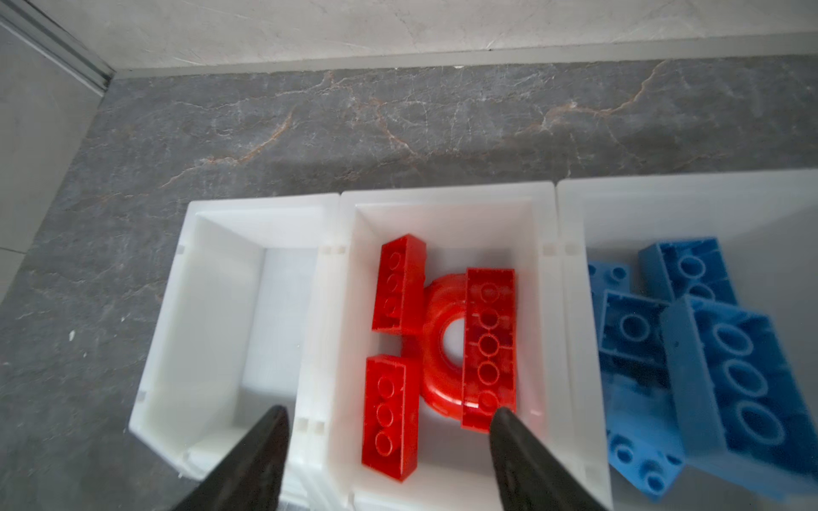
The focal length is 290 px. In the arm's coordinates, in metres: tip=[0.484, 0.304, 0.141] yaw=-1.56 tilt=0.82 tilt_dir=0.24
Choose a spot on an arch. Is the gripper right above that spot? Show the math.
Arch: pixel (442, 376)
Where the gripper would land: (427, 387)
Offset right in the image ≈ 0.010 m
Offset up in the image ≈ 0.006 m
Image right, in the arm's axes = (cos(yaw), sin(yaw)) = (cos(-1.56), sin(-1.56)) = (0.011, -1.000)
Image up, in the arm's axes = (-sin(yaw), cos(yaw)) = (1.000, 0.011)
Move = offset right × image right + offset up × image up = 0.010 × (0.011, -1.000) + 0.006 × (1.000, 0.011) = (0.006, -0.010) m
Goal = tip + move = (0.484, 0.304) + (0.006, -0.010) = (0.490, 0.294) m
Distance to move = √(0.006² + (-0.010)²) = 0.012 m
Lined up (within 0.02 m)? 0.012 < 0.02, so yes
